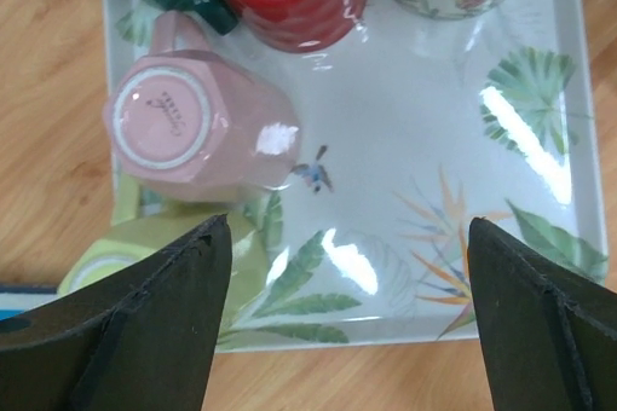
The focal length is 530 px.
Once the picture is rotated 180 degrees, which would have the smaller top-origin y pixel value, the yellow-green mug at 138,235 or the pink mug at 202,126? The yellow-green mug
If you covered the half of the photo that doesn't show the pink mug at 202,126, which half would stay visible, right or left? Left
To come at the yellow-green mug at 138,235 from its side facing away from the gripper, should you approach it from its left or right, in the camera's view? Left
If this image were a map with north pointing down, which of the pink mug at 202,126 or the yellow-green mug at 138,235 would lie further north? The yellow-green mug
